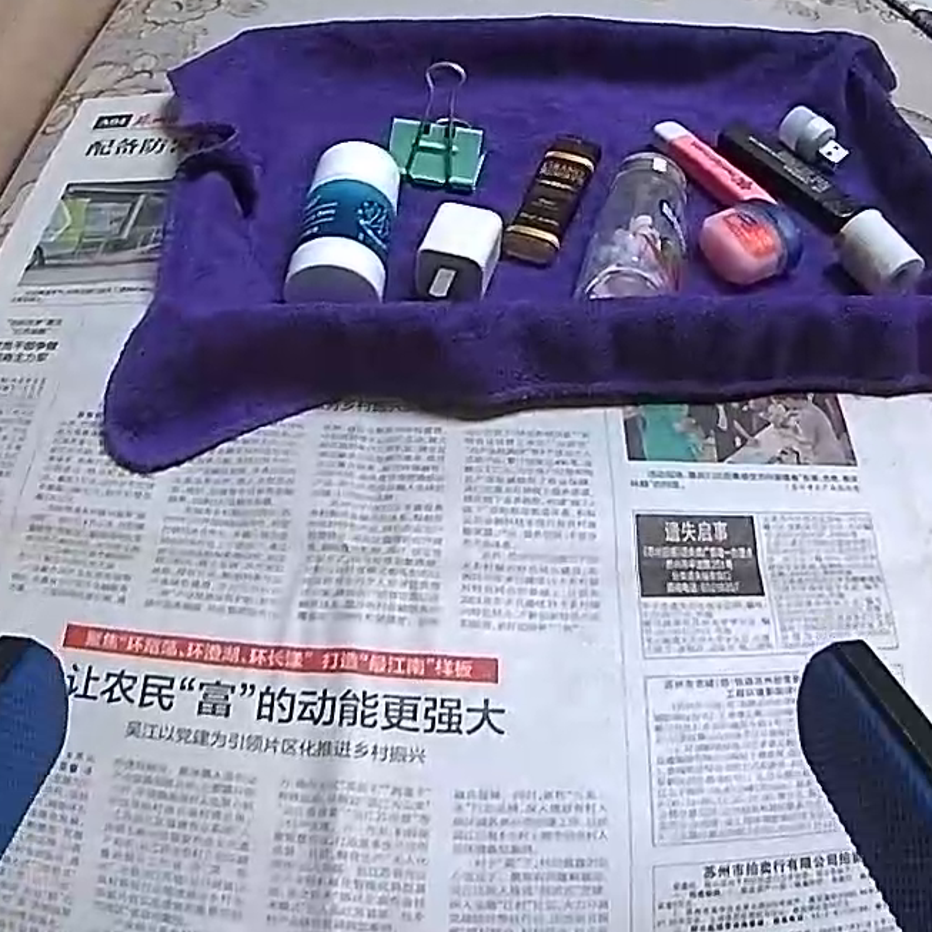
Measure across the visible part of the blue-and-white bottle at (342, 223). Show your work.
True size: about 3.3 cm
Endpoints: (302, 217), (391, 231)
Size in pixels = sqrt((391 - 302)^2 + (231 - 217)^2) = 90 px
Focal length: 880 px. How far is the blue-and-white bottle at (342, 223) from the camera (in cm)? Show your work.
Distance = focal length * true size / size in pixels = 880 * 3.3 / 90 = 32.3 cm
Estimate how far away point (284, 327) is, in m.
0.29
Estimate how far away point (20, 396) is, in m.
0.31
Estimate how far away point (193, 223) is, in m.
0.32
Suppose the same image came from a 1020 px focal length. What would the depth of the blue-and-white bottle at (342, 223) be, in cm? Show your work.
Distance = focal length * true size / size in pixels = 1020 * 3.3 / 90 = 37.4 cm
